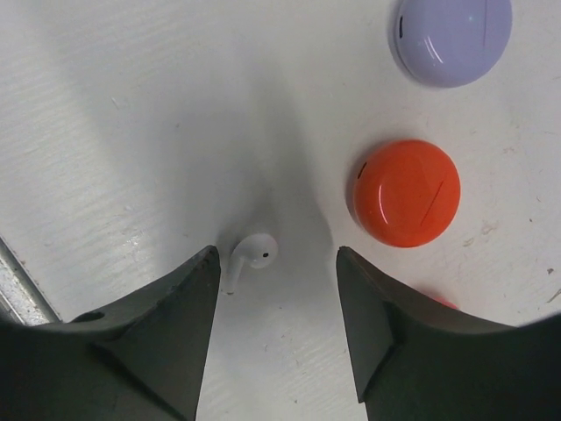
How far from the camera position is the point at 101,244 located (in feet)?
0.467

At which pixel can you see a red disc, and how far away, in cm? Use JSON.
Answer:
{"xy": [406, 193], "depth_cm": 14.5}

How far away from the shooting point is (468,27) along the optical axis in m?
0.139

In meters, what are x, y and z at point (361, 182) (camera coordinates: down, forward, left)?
(-0.013, 0.148, -0.035)

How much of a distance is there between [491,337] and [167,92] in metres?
0.136

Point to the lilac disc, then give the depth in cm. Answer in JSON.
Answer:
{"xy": [451, 39], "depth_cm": 13.9}

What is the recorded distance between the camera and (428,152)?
14.8 cm

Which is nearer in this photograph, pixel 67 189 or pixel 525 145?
pixel 67 189

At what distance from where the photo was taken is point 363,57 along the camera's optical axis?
0.152 metres

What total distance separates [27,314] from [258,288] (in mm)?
97

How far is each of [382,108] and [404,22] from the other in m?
0.035

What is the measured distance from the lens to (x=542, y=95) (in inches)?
6.85

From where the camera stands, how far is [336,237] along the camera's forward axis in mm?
164

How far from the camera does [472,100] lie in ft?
0.545

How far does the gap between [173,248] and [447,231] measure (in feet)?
0.447

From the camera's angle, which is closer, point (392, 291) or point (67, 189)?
point (392, 291)

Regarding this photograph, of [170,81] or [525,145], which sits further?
[525,145]

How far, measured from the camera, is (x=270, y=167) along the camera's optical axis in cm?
15.1

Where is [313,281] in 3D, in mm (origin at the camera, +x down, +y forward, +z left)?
(33, 165, -15)
